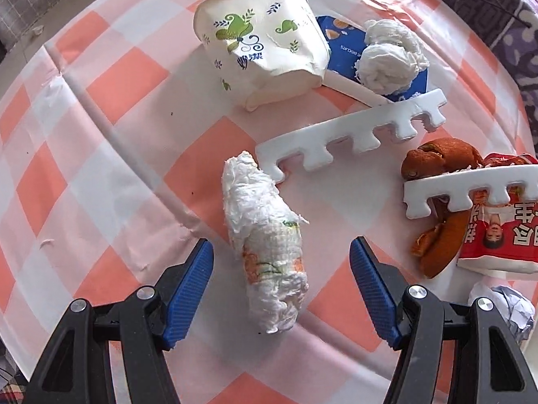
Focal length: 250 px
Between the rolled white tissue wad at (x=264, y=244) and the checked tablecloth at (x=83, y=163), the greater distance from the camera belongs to the checked tablecloth.
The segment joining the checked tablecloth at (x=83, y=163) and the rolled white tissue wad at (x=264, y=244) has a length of 14.1 cm.
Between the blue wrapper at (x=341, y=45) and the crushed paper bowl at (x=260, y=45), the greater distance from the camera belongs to the blue wrapper.
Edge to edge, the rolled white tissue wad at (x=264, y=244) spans 3.2 cm.
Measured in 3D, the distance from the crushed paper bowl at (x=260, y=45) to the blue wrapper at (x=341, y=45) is 6.5 cm.
